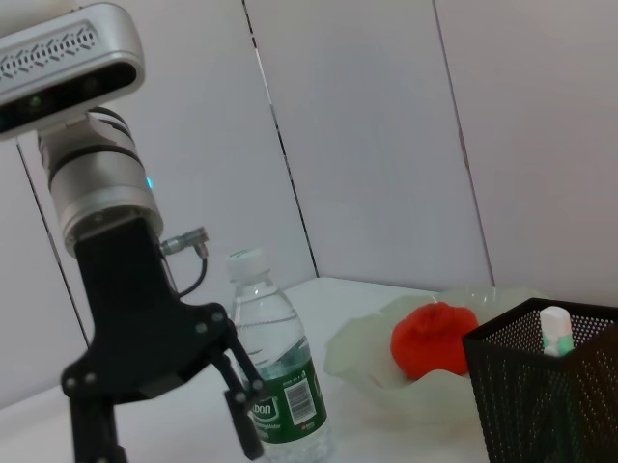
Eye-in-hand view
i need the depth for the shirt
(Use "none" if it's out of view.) none
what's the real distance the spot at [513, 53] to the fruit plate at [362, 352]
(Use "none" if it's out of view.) Roughly 13.7 inches in a straight line.
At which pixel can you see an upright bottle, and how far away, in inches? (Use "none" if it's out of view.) [274, 366], 17.7 inches
